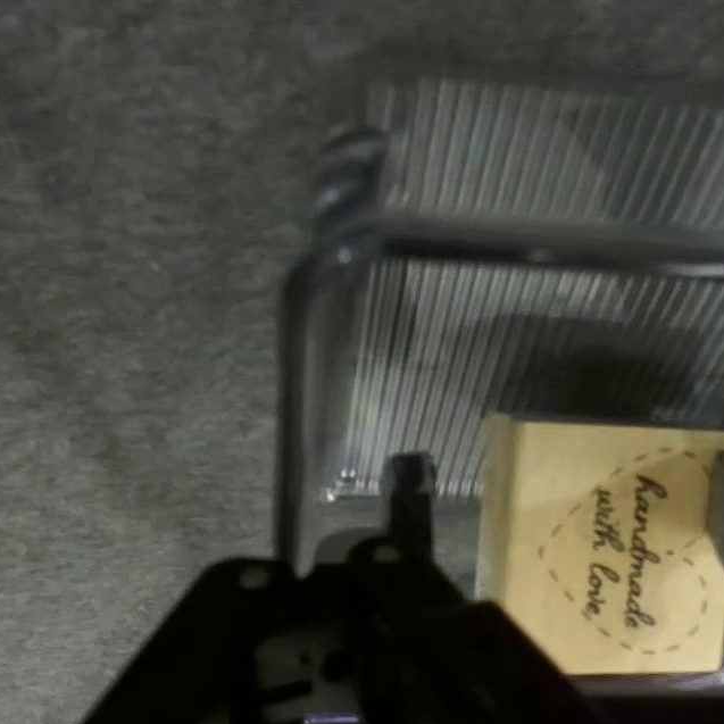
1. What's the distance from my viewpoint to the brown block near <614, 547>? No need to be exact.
0.16 m
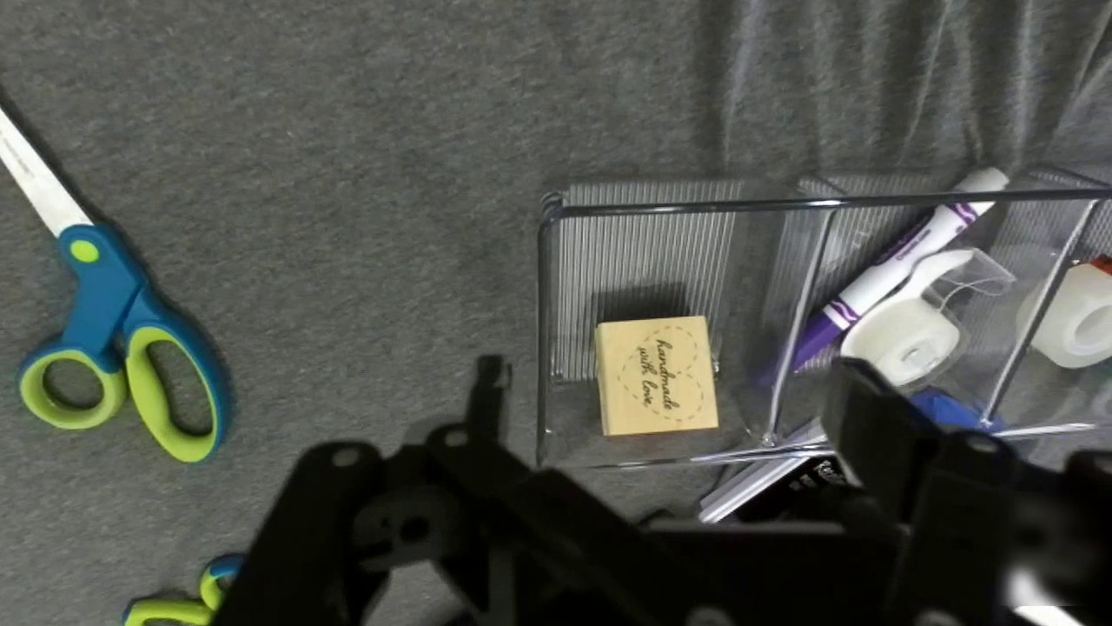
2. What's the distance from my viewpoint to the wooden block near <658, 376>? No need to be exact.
0.30 m
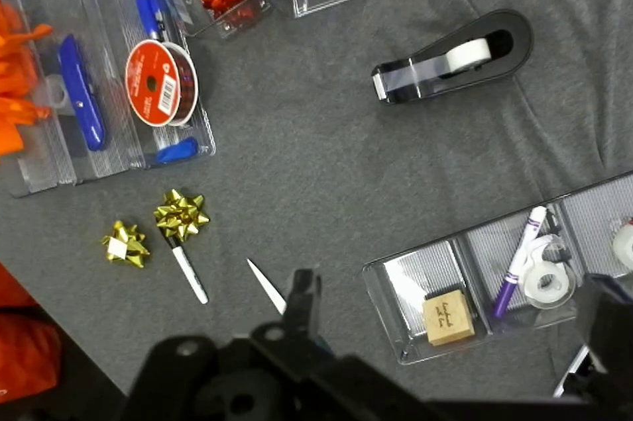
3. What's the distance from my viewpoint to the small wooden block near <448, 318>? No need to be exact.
0.57 m
